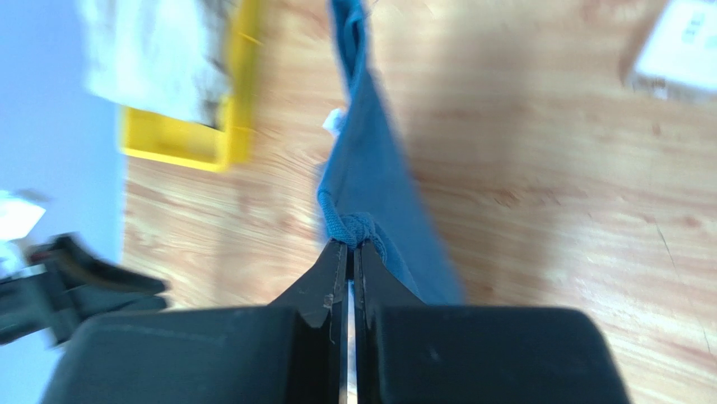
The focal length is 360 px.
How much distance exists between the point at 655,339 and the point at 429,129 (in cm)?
29.5

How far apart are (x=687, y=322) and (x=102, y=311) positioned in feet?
1.80

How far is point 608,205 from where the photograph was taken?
33.9 cm

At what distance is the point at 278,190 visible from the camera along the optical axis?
529 millimetres

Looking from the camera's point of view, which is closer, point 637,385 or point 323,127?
point 637,385

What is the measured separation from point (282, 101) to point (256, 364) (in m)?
0.52

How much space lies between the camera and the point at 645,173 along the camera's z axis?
0.33 m

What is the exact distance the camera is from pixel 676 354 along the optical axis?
1.050 feet

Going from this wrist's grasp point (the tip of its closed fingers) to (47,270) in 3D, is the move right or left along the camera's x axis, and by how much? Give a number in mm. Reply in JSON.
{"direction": "left", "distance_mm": 285}

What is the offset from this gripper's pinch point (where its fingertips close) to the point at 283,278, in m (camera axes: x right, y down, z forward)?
(-0.103, 0.097, 0.382)

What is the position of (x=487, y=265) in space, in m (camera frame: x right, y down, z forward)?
(0.146, 0.070, 0.394)

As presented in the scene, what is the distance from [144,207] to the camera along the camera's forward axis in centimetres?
68.9

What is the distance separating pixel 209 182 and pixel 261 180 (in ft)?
0.38

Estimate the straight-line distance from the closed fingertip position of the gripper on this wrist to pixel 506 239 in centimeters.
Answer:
28.7

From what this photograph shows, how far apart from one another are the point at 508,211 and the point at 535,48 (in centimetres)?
16.7

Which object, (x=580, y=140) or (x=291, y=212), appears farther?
(x=291, y=212)

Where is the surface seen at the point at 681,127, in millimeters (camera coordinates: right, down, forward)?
(286, -64, 312)

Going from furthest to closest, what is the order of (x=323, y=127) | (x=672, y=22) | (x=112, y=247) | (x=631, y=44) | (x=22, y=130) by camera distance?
(x=112, y=247) → (x=22, y=130) → (x=323, y=127) → (x=631, y=44) → (x=672, y=22)

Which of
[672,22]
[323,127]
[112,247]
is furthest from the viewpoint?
[112,247]

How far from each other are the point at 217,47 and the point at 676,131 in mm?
489

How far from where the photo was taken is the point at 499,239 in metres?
0.39

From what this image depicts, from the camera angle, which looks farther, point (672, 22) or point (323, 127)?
point (323, 127)

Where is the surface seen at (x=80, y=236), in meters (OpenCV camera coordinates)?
(-0.533, 0.069, 0.696)

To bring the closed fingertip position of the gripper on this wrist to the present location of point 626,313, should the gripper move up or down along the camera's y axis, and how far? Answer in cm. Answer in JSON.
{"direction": "down", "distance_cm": 8.9}

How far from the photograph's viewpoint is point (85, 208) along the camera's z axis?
0.69m

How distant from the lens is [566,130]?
0.35 metres

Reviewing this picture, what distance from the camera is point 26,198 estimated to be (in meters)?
0.34
